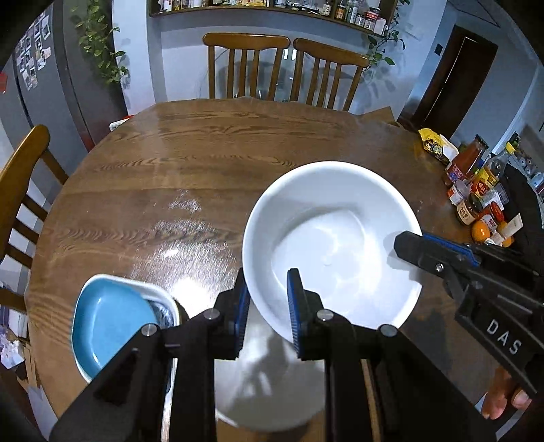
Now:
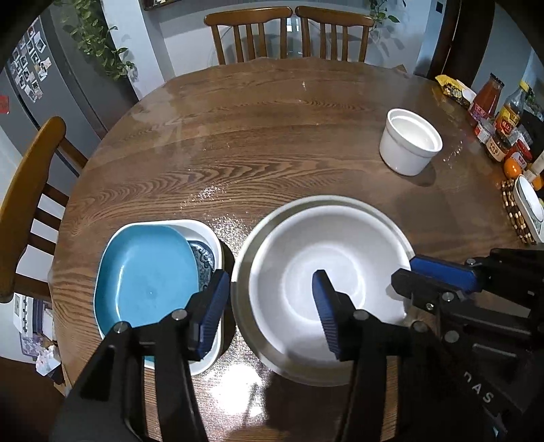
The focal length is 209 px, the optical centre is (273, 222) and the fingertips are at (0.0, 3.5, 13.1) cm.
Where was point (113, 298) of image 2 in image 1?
[87, 339]
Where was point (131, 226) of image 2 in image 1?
[102, 277]
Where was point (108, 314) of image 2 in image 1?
[84, 352]
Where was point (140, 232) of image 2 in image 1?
[110, 285]
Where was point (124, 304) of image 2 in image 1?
[98, 345]
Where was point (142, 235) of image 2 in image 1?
[111, 288]
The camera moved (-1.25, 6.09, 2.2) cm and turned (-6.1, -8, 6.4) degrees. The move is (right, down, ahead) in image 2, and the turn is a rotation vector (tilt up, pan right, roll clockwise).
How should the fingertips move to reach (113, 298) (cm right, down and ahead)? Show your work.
Same point in image 1: (87, 339)
Lens distortion: too large to triangulate
Estimated depth ≈ 16.2 cm
Right of the camera ≈ -17.0 cm
Down from the camera ≈ 8.0 cm
From the fingertips = (right, down, depth) - fingertips = (-17.0, 8.0, 16.2) - (0.0, 3.5, 13.1) = (-17.0, 4.5, 3.1) cm
Would the fingertips close on that exact spot? no
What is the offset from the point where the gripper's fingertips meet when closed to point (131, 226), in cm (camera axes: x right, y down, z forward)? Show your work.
Same point in image 1: (102, 277)
Lens distortion: too large to triangulate
Estimated depth ≈ 18.4 cm
Right of the camera ≈ -15.0 cm
Down from the camera ≈ 0.4 cm
From the fingertips = (right, down, depth) - fingertips = (-15.0, 0.4, 18.4) - (0.0, 3.5, 13.1) = (-15.0, -3.1, 5.3) cm
Would the fingertips close on that exact spot? no
